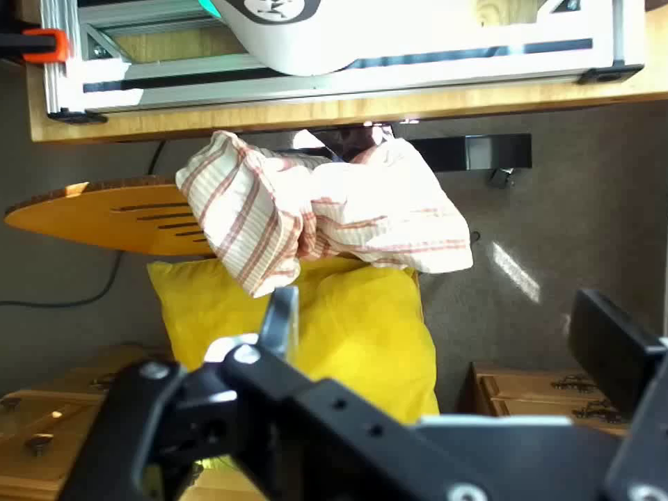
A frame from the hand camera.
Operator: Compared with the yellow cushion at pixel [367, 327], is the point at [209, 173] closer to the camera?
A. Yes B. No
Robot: A.
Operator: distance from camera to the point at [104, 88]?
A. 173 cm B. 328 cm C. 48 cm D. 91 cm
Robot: C.
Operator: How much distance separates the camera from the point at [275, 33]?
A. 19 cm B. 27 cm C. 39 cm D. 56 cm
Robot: C.
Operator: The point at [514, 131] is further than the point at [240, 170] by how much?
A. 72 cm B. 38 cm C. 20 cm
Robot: A.
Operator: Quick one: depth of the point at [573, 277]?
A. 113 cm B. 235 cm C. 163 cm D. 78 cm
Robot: A.
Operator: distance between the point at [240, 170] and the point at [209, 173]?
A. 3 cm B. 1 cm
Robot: A.
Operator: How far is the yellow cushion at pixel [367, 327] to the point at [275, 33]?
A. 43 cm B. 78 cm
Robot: A.
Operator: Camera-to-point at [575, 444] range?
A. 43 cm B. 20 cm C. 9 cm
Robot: C.
